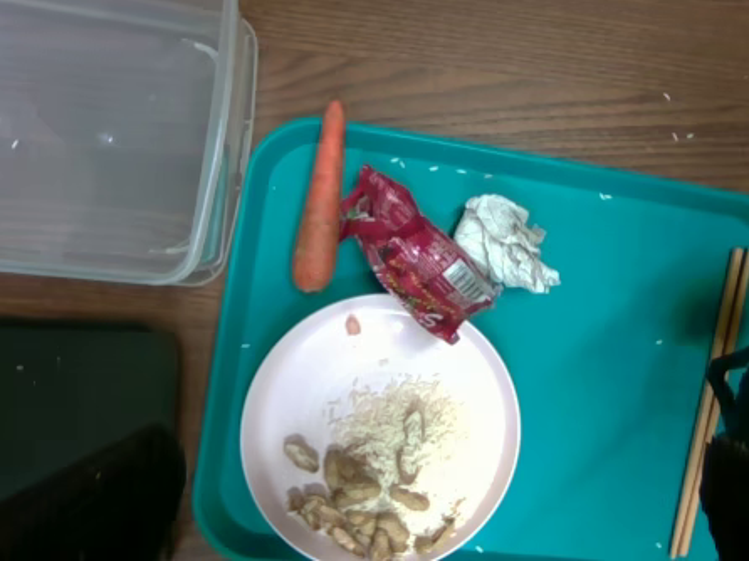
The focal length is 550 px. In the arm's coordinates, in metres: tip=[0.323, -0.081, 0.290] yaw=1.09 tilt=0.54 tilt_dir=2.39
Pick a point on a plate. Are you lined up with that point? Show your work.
Plate: pixel (326, 361)
Going straight down, the gripper lands at: (375, 334)
Gap right in the image: about -0.033 m
Gap up in the image: about -0.018 m
Image right, in the arm's axes = (cos(yaw), sin(yaw)) = (cos(1.09), sin(1.09)) = (0.462, 0.887)
Image up, in the arm's axes = (-sin(yaw), cos(yaw)) = (-0.887, 0.462)
Move = gap right * image right + gap up * image up = -0.033 * (0.462, 0.887) + (-0.018) * (-0.887, 0.462) = (0.001, -0.038) m
Goal = tip + move = (0.323, -0.081) + (0.001, -0.038) = (0.324, -0.119) m
Length of the move = sqrt(0.001^2 + (-0.038)^2) = 0.038 m
Lined up (within 0.02 m)? 0.038 >= 0.02, so no
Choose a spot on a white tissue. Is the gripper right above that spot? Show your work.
White tissue: pixel (497, 241)
Going straight down, the gripper lands at: (375, 334)
Gap right in the image: about 0.078 m
Gap up in the image: about 0.064 m
Image right, in the arm's axes = (cos(yaw), sin(yaw)) = (cos(1.09), sin(1.09)) = (0.462, 0.887)
Image up, in the arm's axes = (-sin(yaw), cos(yaw)) = (-0.887, 0.462)
Move = gap right * image right + gap up * image up = 0.078 * (0.462, 0.887) + 0.064 * (-0.887, 0.462) = (-0.021, 0.099) m
Goal = tip + move = (0.323, -0.081) + (-0.021, 0.099) = (0.302, 0.018) m
Length of the move = sqrt((-0.021)^2 + 0.099^2) = 0.101 m
Lined up (within 0.02 m)? 0.101 >= 0.02, so no
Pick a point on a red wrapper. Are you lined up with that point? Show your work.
Red wrapper: pixel (427, 272)
Going straight down, the gripper lands at: (375, 334)
Gap right in the image: about 0.034 m
Gap up in the image: about 0.044 m
Image right, in the arm's axes = (cos(yaw), sin(yaw)) = (cos(1.09), sin(1.09)) = (0.462, 0.887)
Image up, in the arm's axes = (-sin(yaw), cos(yaw)) = (-0.887, 0.462)
Move = gap right * image right + gap up * image up = 0.034 * (0.462, 0.887) + 0.044 * (-0.887, 0.462) = (-0.023, 0.050) m
Goal = tip + move = (0.323, -0.081) + (-0.023, 0.050) = (0.300, -0.031) m
Length of the move = sqrt((-0.023)^2 + 0.050^2) = 0.055 m
Lined up (within 0.02 m)? 0.055 >= 0.02, so no
